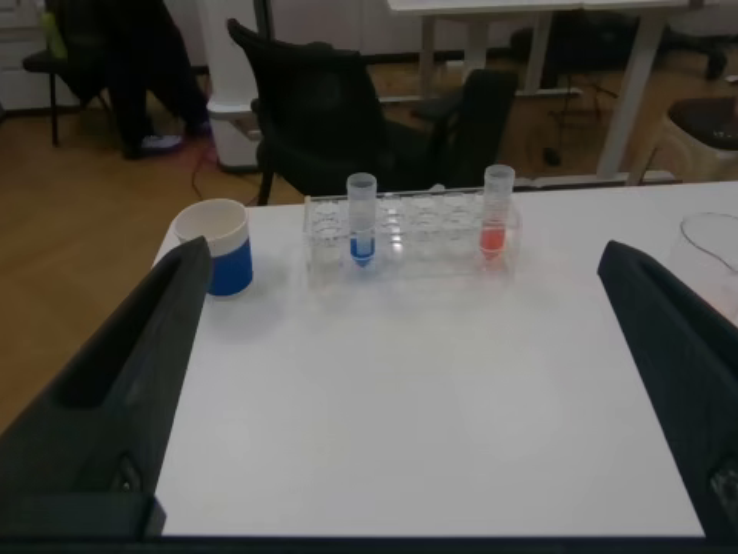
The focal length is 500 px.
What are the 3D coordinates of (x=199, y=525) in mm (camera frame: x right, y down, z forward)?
(-127, 186, 369)

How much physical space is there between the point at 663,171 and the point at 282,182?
158.9cm

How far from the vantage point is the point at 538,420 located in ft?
1.404

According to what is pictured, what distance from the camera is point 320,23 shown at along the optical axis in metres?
2.982

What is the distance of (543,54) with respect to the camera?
262.1 cm

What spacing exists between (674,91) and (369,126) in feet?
8.135

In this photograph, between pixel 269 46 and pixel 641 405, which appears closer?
pixel 641 405

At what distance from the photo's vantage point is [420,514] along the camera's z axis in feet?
1.215

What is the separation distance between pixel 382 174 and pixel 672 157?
0.981 m

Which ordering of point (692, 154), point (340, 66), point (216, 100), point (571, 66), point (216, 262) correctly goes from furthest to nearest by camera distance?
point (571, 66), point (216, 100), point (692, 154), point (340, 66), point (216, 262)

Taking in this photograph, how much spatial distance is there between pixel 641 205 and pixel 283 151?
86.6 centimetres

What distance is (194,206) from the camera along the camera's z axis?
0.531 m

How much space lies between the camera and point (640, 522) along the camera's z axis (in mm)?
362

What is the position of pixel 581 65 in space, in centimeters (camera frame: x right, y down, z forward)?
(129.0, -128.1, 299.1)

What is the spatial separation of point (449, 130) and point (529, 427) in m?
0.840

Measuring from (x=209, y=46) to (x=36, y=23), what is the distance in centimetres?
127.6

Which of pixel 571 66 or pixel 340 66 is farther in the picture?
pixel 571 66

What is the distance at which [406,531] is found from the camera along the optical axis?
362mm

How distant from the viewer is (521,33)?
3.078 m

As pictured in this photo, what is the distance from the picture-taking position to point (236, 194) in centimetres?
206.1

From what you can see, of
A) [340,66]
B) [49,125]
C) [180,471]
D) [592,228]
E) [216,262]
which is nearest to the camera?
[180,471]

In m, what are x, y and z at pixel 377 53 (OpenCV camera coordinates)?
(0.053, -1.427, 3.151)

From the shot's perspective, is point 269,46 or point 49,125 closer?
point 269,46
